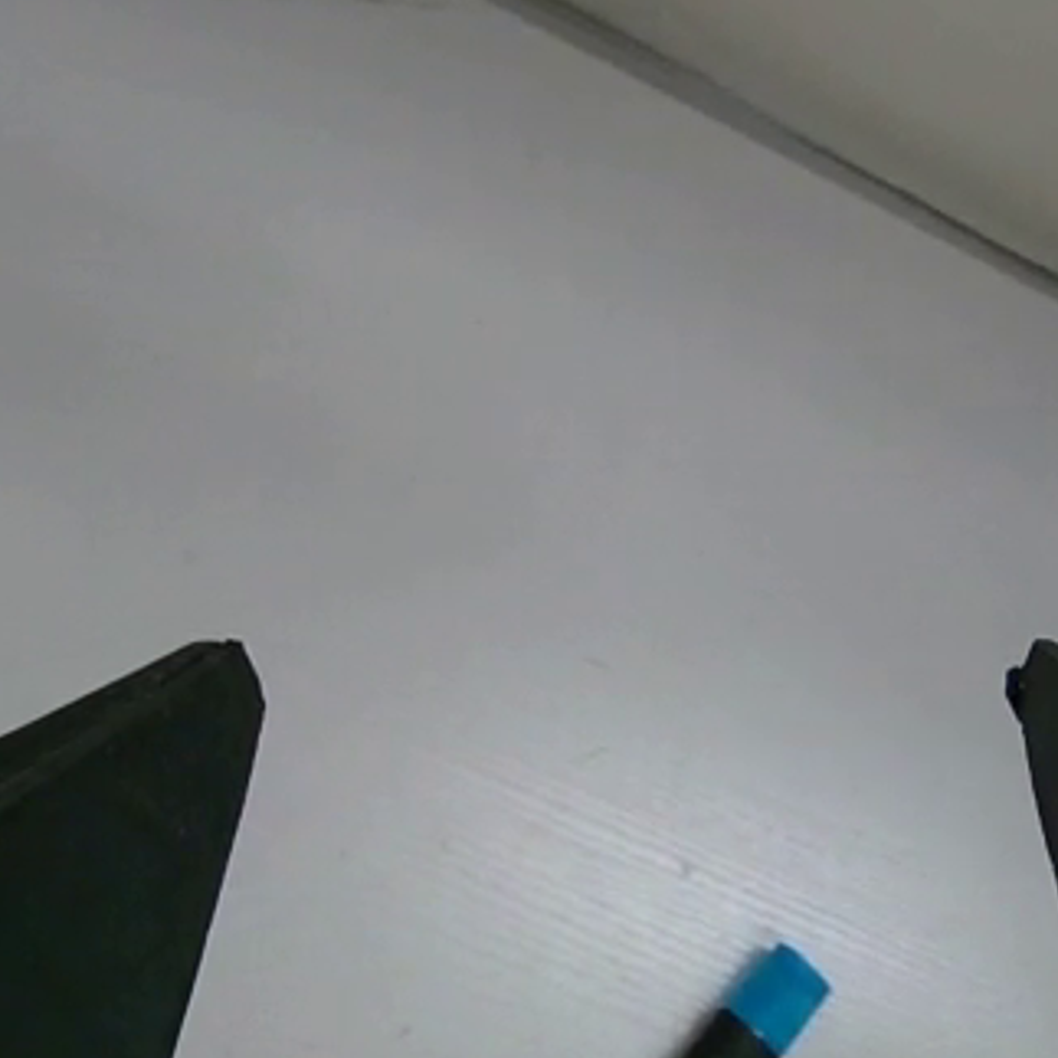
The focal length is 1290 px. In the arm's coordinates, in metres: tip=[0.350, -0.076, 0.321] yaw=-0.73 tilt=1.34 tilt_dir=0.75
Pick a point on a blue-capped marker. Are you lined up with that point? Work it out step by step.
Blue-capped marker: pixel (777, 1000)
Going straight down, the gripper lands at: (335, 956)
Error right in the picture ≈ 0.150 m
Error up in the picture ≈ -0.011 m
Picture right, in the arm's axes = (cos(yaw), sin(yaw)) = (cos(-0.73), sin(-0.73)) = (0.745, -0.667)
Picture up, in the arm's axes = (-sin(yaw), cos(yaw)) = (0.667, 0.745)
Move = error right × picture right + error up × picture up = 0.150 × (0.745, -0.667) + (-0.011) × (0.667, 0.745) = (0.104, -0.108) m
New position = tip + move = (0.350, -0.076) + (0.104, -0.108) = (0.454, -0.184) m
Length of the move = √(0.104² + (-0.108)²) = 0.150 m
Lined up (within 0.02 m)? 0.150 ≥ 0.02, so no
